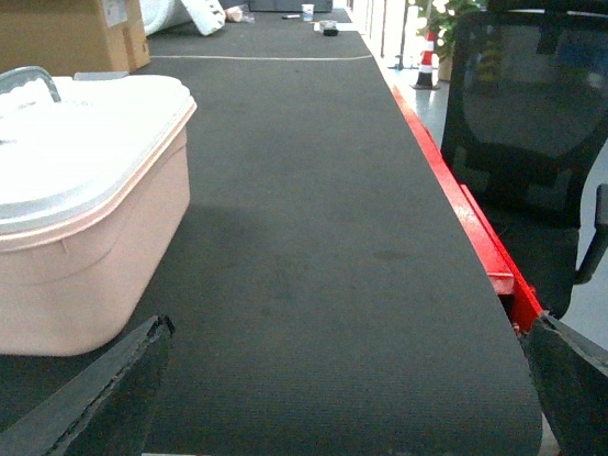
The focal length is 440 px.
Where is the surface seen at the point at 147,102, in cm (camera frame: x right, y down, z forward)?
(-15.7, -12.6, 44.2)

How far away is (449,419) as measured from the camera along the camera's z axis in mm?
348

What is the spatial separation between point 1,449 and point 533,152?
4.634 feet

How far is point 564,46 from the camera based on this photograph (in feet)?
3.761

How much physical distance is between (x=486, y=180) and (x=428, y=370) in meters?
1.131

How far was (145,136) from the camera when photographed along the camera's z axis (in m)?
0.383

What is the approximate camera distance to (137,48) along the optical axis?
132.2 centimetres

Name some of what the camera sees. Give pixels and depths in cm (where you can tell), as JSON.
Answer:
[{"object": "box", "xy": [58, 254], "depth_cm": 29.2}, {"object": "black office chair", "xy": [540, 110]}]

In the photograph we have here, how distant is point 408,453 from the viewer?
353 millimetres

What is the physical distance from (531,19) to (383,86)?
0.445m

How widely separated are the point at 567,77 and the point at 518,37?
0.564ft

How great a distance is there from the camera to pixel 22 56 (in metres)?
1.182

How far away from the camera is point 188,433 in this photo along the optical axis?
0.345 m

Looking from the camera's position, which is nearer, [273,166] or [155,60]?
[273,166]

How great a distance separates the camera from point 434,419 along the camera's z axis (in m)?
0.348

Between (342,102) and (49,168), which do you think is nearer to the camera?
(49,168)

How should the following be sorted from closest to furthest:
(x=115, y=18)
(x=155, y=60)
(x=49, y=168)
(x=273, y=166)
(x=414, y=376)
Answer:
(x=49, y=168)
(x=414, y=376)
(x=273, y=166)
(x=115, y=18)
(x=155, y=60)

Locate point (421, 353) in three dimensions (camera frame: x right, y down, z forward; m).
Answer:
(0.103, 0.109, 0.384)
